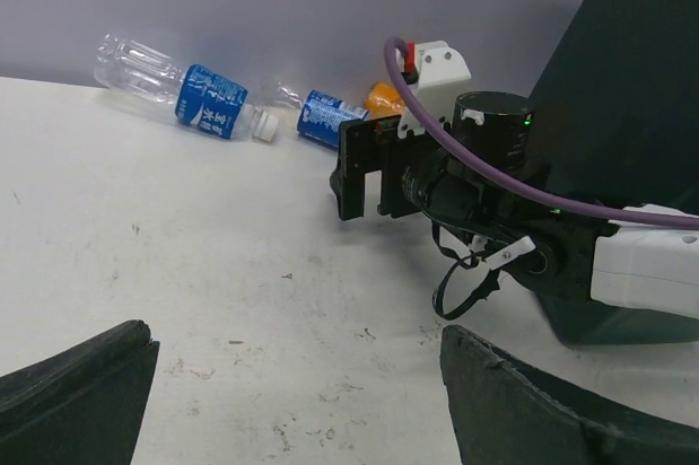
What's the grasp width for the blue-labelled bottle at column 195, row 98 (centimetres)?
~7.0 centimetres

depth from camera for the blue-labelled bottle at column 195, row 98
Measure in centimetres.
~55.4 centimetres

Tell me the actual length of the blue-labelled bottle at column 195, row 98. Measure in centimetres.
~21.1 centimetres

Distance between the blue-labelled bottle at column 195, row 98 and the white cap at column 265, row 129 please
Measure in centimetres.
~8.9 centimetres

